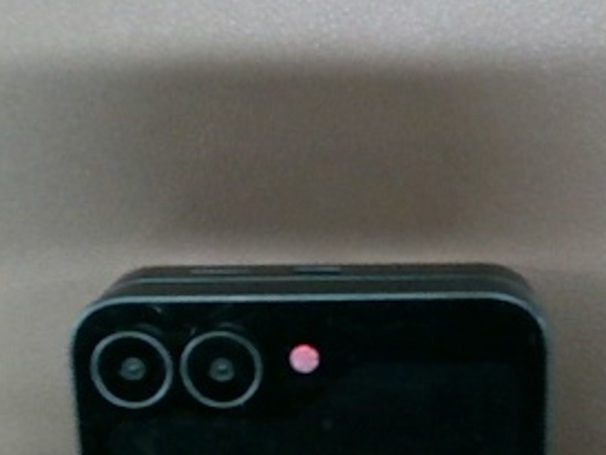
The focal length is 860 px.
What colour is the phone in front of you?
Black

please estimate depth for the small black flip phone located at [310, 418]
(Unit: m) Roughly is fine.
about 0.13 m

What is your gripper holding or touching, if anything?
No gripper fingers are in view, so I can't see it holding or touching anything.

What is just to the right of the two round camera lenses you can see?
A small round light

